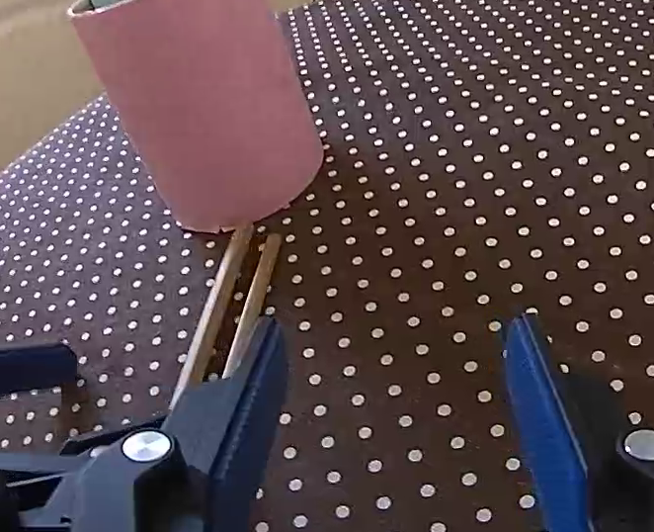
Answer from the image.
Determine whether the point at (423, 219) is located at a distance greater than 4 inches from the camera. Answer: yes
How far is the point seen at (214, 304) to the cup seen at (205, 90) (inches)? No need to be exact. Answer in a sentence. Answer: The estimated distance from the cup seen at (205, 90) to the point seen at (214, 304) is 3 inches.
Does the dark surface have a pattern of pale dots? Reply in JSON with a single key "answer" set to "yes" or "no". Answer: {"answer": "yes"}
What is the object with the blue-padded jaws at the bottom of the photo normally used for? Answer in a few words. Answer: Gripping and holding things
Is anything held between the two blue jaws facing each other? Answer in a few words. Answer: No, the gap is empty
